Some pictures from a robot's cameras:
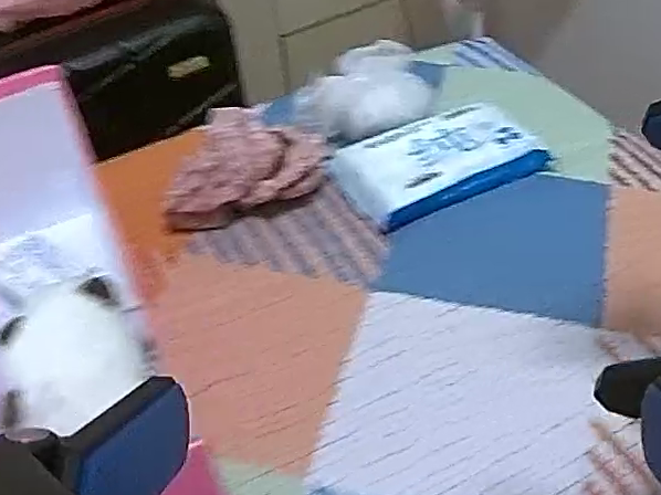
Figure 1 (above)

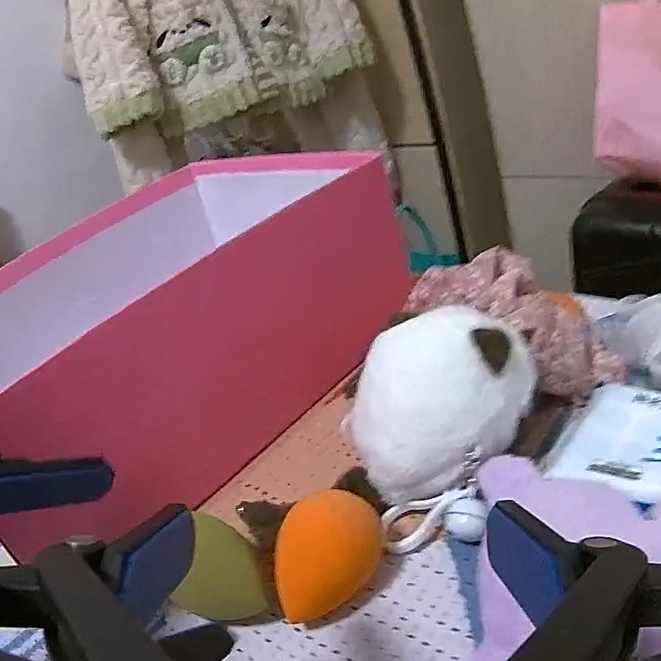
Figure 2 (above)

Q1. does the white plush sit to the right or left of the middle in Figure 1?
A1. left

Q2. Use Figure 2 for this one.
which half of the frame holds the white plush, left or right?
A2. right

